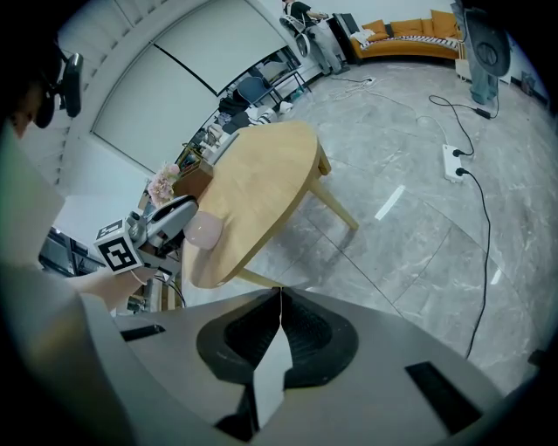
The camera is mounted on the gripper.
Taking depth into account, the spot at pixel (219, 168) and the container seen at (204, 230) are 40.4 centimeters apart.
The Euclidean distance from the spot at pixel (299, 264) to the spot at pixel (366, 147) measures 79.7 centimeters.
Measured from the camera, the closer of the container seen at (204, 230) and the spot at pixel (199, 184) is the container seen at (204, 230).
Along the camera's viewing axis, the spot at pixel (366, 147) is 64.8 centimeters out.
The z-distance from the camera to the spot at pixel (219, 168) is 53.1 centimeters.
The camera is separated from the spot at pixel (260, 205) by 22.0 centimeters.
